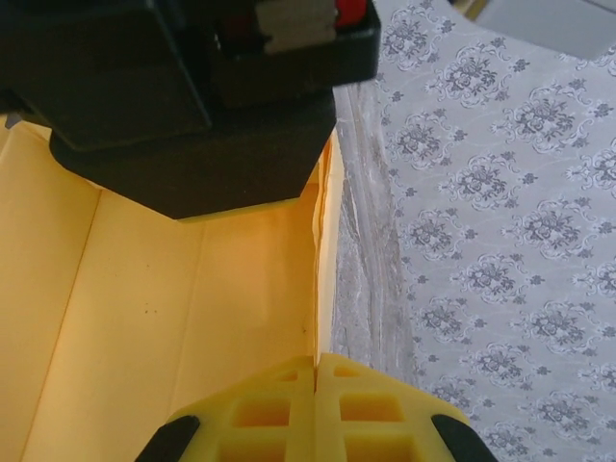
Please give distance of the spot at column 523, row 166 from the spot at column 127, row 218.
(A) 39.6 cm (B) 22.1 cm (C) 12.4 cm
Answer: A
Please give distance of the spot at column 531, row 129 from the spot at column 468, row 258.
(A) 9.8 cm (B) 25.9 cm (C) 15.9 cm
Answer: C
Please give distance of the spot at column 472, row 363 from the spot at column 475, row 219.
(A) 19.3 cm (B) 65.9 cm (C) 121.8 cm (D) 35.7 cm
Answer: A
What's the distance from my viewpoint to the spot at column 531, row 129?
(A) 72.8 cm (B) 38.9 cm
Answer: B
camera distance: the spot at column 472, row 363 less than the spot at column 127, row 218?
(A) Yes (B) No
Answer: B
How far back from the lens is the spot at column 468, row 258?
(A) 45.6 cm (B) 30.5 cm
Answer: A
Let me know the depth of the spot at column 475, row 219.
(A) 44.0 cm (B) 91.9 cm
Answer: A
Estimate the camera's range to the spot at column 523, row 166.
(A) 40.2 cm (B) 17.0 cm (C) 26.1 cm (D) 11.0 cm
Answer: A
